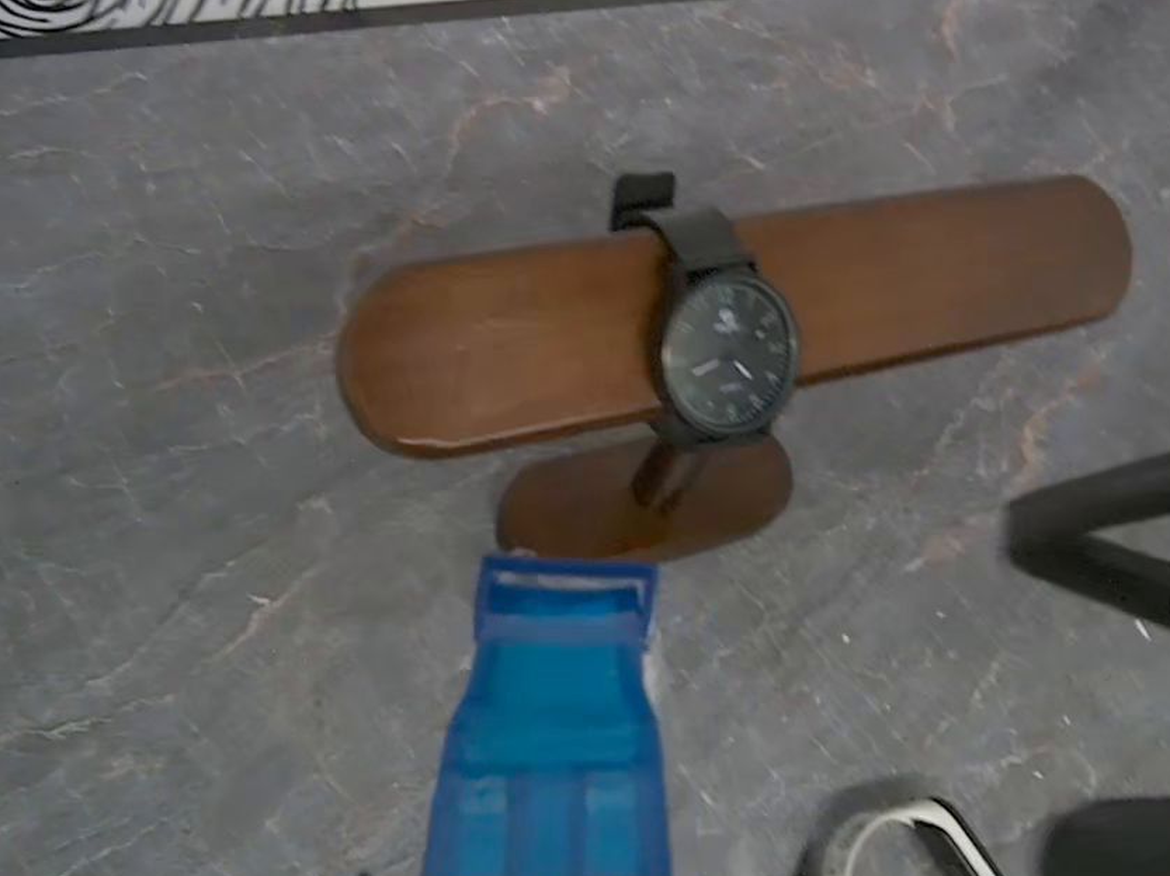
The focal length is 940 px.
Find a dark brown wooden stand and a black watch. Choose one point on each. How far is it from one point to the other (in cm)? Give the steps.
Dark brown wooden stand: at (493, 350), depth ≈ 22.9 cm
Black watch: at (728, 333), depth ≈ 24.1 cm
Gap across the image ≈ 5.9 cm
Depth gap = 24.1 - 22.9 = 1.2 cm
Distance = √(gap across the image² + depth gap²) = √(5.9² + 1.2²) = 6.0 cm
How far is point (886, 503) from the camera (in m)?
0.418
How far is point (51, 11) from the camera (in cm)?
45.6
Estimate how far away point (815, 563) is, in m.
0.396
